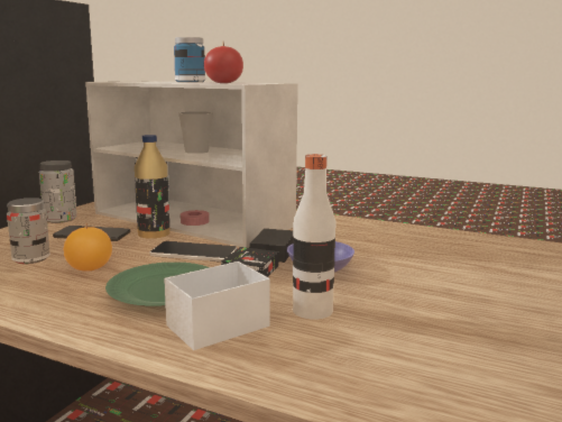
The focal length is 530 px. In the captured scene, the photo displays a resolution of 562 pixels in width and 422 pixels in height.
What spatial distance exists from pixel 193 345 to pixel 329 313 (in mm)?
207

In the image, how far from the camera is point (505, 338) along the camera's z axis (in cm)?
71.7

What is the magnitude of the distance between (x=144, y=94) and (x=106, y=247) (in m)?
0.58

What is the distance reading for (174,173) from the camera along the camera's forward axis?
54.89 inches

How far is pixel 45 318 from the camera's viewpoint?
75.8 cm

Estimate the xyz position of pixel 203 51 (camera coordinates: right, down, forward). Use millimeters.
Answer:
(-177, -365, 1199)

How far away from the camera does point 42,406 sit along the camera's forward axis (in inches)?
60.49

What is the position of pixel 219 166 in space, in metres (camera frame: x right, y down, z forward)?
(-0.124, -0.089, 1.058)

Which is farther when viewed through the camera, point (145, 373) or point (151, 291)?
point (151, 291)

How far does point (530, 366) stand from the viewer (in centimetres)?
65.1

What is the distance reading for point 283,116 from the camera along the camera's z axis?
110.7cm

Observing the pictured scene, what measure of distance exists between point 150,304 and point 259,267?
0.650 ft

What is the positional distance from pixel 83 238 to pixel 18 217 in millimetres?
139

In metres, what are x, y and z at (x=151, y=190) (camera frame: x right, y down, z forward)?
(-0.268, -0.043, 1.094)

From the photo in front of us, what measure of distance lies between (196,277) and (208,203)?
0.61 meters

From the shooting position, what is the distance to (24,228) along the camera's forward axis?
943mm

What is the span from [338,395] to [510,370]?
0.710ft

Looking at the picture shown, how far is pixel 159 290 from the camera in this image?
0.85 m

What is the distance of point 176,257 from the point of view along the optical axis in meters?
1.00
